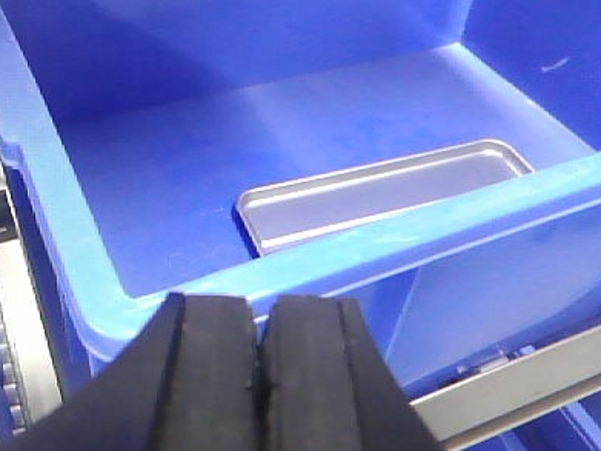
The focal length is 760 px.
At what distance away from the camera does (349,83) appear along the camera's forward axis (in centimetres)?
67.9

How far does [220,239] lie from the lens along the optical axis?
51.3cm

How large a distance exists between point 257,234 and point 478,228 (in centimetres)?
21.6

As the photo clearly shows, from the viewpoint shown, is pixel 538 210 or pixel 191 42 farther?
pixel 191 42

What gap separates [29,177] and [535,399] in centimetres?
35.1

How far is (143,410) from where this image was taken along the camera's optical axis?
8.4 centimetres

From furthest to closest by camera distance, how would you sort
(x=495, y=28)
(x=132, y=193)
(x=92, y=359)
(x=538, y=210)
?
(x=495, y=28)
(x=132, y=193)
(x=538, y=210)
(x=92, y=359)

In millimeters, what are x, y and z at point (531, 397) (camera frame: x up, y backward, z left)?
(-107, -497, -143)

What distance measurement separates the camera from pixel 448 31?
72.8cm

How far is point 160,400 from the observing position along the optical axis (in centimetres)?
8.8

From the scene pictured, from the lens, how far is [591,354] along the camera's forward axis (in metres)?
0.51

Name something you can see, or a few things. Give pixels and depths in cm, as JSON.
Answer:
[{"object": "silver tray", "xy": [383, 194], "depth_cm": 55.5}, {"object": "blue box", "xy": [45, 142], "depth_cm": 31.4}]

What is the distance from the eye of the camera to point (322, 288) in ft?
0.95

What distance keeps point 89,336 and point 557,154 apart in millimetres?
477

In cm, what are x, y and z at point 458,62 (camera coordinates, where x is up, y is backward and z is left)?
(15.3, -71.6, -14.7)

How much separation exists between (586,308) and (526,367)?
0.06 metres

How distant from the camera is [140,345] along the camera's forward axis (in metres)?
0.10

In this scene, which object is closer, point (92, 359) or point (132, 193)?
point (92, 359)
